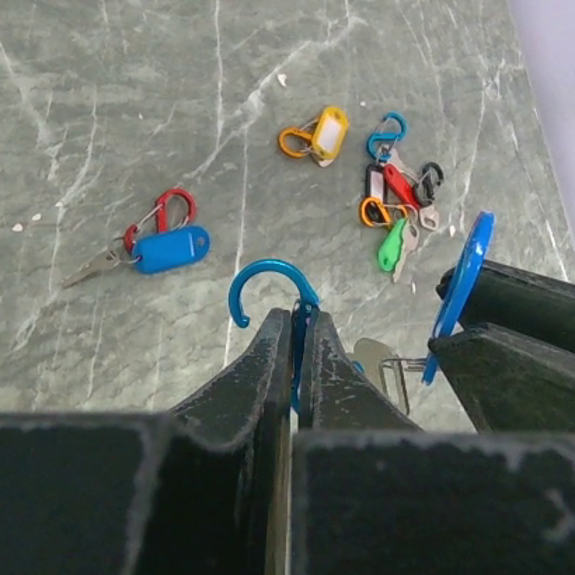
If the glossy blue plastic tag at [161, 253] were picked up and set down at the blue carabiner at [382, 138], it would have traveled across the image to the right.
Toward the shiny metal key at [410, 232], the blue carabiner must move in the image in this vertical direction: down.
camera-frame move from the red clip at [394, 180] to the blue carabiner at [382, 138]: 1.0cm to the left, 3.5cm up and 0.5cm forward
